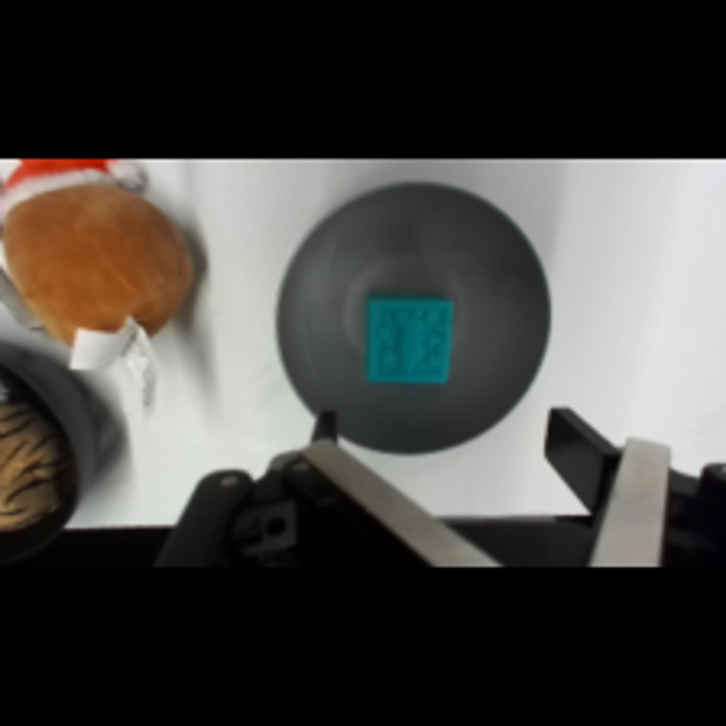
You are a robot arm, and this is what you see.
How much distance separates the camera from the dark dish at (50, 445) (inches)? It's roughly 11.4 in from the lens.
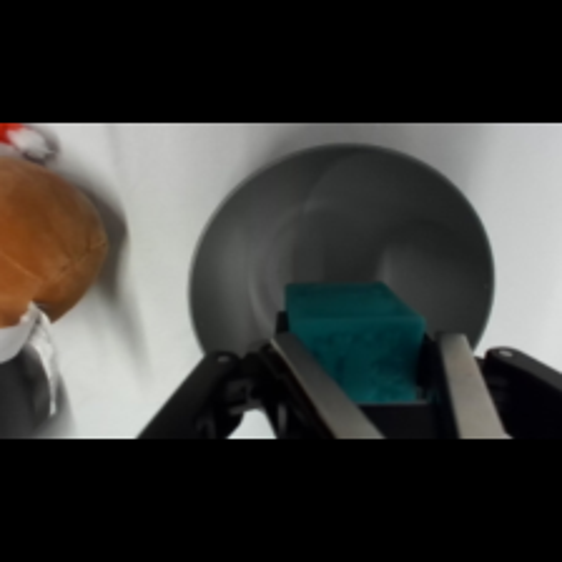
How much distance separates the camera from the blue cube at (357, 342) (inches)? It's roughly 4.7 in from the lens.
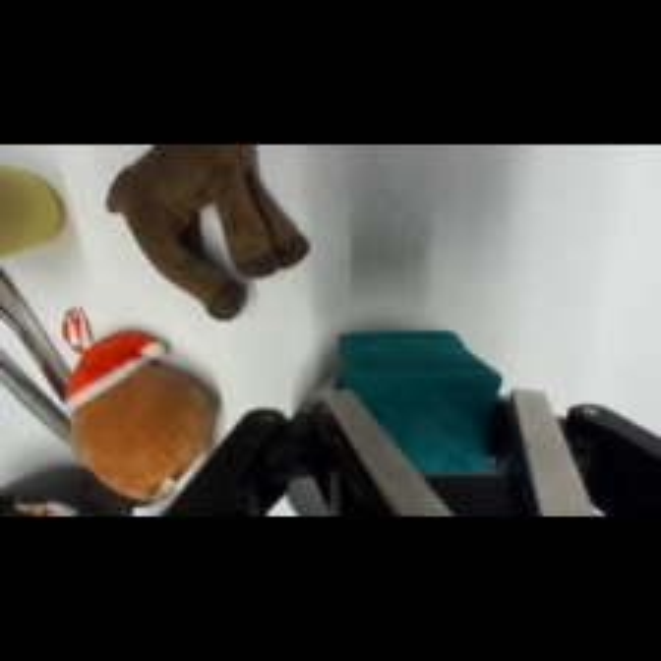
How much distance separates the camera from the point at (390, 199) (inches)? It's roughly 10.7 in from the lens.
